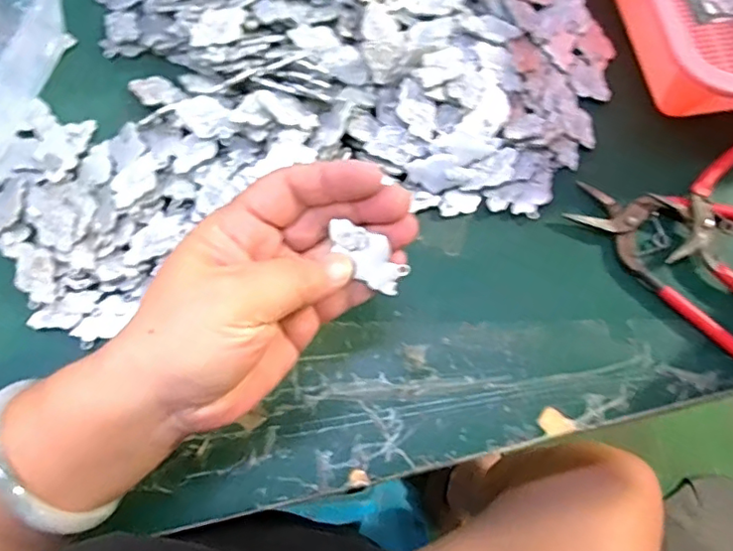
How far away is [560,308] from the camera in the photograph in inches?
13.02

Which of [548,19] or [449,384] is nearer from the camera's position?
[449,384]

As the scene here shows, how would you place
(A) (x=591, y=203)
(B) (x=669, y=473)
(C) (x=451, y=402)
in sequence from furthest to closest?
(B) (x=669, y=473)
(A) (x=591, y=203)
(C) (x=451, y=402)

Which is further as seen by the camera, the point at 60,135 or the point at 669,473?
the point at 669,473

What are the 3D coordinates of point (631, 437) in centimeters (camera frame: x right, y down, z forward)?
(48.0, 29.2, 103.5)

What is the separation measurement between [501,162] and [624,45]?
0.133 meters

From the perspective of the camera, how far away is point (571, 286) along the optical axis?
0.335 m

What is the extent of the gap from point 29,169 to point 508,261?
29.6 cm

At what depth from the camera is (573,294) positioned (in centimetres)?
33.3

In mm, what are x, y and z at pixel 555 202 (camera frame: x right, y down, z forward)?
(118, -46, 350)

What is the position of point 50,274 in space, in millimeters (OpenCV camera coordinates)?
(-180, -1, 323)

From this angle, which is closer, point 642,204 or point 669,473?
point 642,204

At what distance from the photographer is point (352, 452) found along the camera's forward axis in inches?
12.17

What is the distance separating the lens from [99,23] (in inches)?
15.14

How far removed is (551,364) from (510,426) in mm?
42

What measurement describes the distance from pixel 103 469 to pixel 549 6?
381mm

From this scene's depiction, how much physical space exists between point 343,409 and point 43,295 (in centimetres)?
18.2

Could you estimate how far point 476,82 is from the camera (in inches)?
13.64

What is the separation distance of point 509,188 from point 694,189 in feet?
0.365

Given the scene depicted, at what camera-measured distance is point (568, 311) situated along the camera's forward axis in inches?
13.02

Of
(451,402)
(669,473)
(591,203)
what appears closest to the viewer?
(451,402)

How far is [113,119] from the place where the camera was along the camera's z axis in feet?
1.205

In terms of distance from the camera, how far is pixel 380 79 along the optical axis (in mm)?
353
